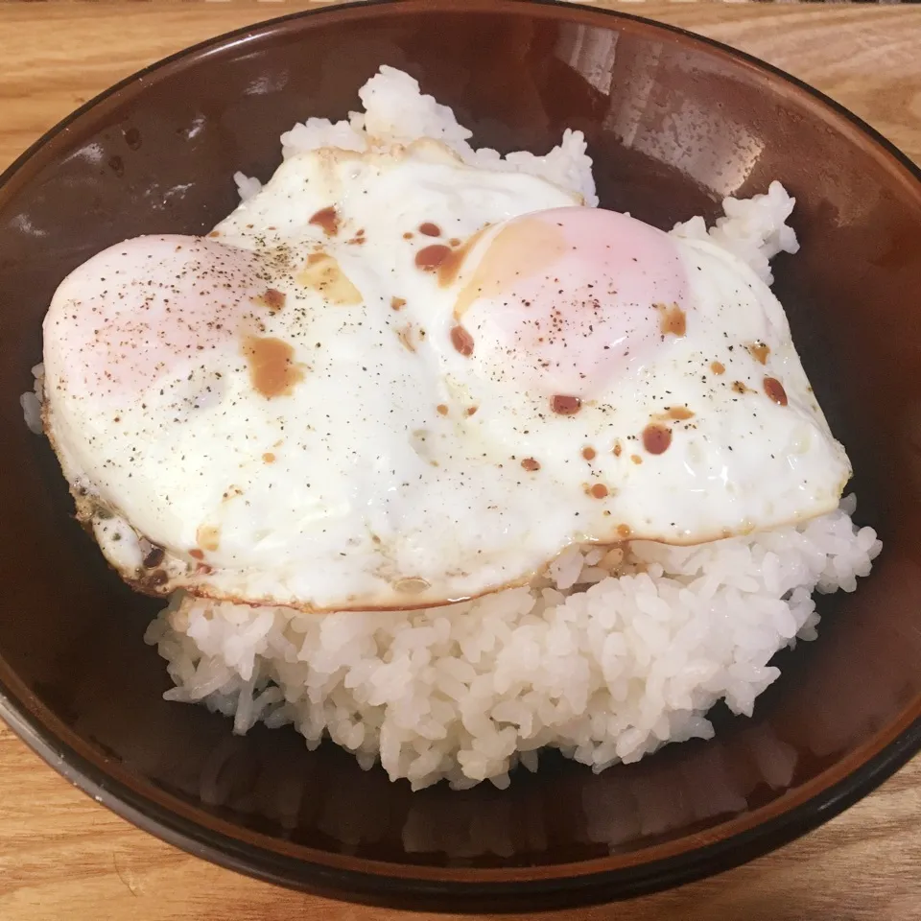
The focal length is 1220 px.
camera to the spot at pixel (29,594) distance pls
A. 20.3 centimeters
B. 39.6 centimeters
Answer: A
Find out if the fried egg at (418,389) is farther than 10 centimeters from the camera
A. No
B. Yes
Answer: B
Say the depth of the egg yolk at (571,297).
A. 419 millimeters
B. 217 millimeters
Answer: B
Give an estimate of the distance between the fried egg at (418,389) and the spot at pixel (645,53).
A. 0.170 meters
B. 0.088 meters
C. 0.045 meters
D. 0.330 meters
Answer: B
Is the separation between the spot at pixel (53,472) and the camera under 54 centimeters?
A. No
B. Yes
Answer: B
